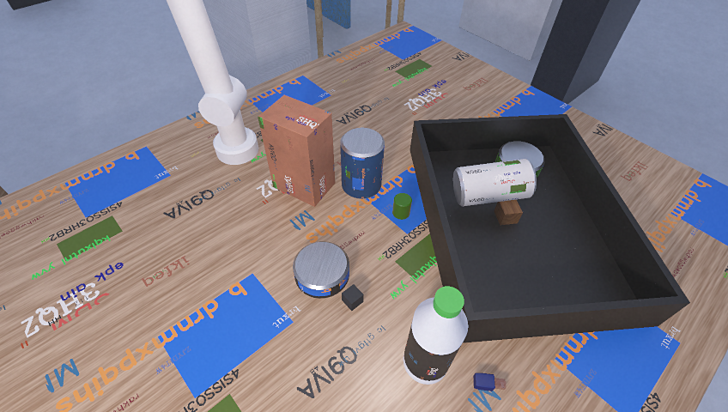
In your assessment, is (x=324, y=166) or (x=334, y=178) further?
(x=334, y=178)

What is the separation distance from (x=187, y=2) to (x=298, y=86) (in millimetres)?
401

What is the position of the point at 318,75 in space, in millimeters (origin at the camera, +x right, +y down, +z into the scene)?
(-111, -316, 994)

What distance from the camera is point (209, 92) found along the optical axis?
68.3 centimetres

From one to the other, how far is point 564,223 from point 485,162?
7.29 inches

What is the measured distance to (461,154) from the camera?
0.819 meters

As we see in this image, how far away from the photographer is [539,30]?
208.6 cm

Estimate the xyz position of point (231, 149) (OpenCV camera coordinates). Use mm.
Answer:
(-249, -106, 769)

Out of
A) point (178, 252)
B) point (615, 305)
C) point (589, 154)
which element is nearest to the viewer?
point (615, 305)

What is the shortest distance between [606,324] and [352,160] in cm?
44.2

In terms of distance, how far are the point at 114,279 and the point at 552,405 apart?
649mm

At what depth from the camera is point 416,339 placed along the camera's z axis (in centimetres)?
46.2

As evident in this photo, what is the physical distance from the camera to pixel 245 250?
66.7 cm

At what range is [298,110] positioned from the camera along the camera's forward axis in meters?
0.644

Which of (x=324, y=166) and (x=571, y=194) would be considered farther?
(x=571, y=194)

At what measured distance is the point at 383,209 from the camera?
72.8 centimetres

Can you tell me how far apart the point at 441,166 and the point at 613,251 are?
1.063ft

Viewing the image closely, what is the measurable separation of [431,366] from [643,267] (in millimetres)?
366

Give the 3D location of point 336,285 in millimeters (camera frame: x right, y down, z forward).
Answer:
(-41, 115, 595)

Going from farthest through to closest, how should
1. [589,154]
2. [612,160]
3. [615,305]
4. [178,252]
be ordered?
[612,160] → [589,154] → [178,252] → [615,305]

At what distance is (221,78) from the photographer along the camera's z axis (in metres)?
0.673

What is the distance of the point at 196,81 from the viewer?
6.655 feet

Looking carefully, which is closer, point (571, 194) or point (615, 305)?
point (615, 305)
